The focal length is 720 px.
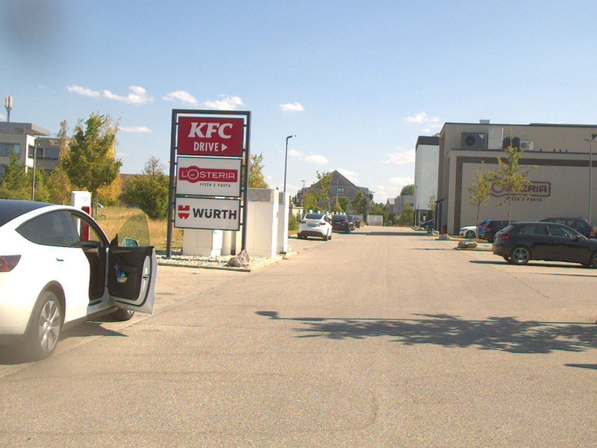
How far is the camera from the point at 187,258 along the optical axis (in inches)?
847

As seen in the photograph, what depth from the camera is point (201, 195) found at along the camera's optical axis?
21.5 meters

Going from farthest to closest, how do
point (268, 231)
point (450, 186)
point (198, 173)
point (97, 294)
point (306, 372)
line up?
point (450, 186) → point (268, 231) → point (198, 173) → point (97, 294) → point (306, 372)

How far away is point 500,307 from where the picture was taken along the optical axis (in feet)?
41.7

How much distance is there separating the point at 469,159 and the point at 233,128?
42382mm

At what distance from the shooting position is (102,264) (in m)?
9.85

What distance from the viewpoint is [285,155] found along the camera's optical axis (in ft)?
147

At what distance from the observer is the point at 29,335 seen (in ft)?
23.8

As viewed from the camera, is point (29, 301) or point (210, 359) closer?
point (29, 301)

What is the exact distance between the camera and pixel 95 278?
10233mm

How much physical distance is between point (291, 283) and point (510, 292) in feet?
15.8

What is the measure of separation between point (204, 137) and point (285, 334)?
12919 millimetres

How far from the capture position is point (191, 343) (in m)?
8.68

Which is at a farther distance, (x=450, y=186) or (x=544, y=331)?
(x=450, y=186)

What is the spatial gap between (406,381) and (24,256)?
3.98 m

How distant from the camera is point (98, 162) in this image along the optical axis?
37.0 m

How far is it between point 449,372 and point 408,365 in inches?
18.9

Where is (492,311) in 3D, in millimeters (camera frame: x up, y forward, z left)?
(-1405, 12203, -3272)

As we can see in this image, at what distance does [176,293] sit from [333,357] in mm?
6662

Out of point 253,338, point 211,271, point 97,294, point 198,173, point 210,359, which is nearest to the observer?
point 210,359

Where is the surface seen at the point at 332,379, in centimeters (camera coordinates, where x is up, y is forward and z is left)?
(-139, 677, -32)

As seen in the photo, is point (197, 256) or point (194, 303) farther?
point (197, 256)

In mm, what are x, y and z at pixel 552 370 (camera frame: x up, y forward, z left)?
(-1449, 7506, -2638)
